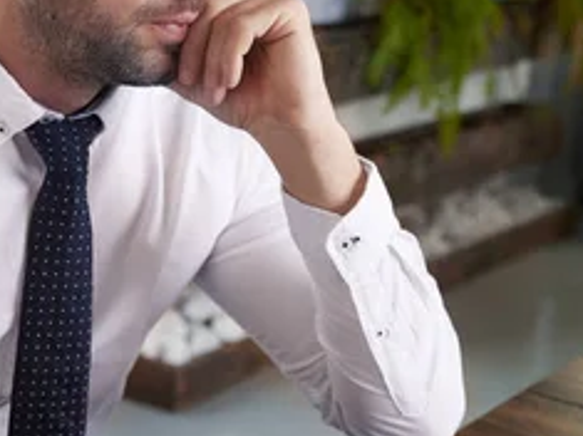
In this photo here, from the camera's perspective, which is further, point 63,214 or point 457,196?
point 457,196

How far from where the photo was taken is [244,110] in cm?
123

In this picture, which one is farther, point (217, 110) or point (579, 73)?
point (579, 73)

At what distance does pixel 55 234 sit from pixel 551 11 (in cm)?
334

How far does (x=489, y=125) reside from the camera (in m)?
4.26

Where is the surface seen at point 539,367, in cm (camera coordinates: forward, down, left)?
(342, 38, -62)

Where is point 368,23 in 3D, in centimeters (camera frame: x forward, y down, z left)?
(365, -53, -21)

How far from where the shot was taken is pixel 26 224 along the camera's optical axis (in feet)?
4.07

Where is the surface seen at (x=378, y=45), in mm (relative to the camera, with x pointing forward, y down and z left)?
(3576, -463, -231)

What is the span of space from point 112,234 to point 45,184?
131mm

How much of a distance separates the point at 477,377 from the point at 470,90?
1241 millimetres

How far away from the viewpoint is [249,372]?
3229mm

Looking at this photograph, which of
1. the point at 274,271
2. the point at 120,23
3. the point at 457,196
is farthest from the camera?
the point at 457,196

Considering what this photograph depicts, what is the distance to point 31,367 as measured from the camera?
3.91 feet

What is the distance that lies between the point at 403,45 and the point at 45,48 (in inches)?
94.9

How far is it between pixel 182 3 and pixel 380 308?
0.33 meters

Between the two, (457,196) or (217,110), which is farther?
(457,196)

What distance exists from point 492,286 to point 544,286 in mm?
171

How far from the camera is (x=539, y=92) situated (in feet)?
15.9

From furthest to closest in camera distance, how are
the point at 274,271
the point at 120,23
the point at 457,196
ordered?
the point at 457,196 > the point at 274,271 > the point at 120,23

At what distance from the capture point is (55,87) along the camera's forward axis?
1270 mm

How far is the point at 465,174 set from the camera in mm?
4162

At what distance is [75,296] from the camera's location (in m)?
1.21
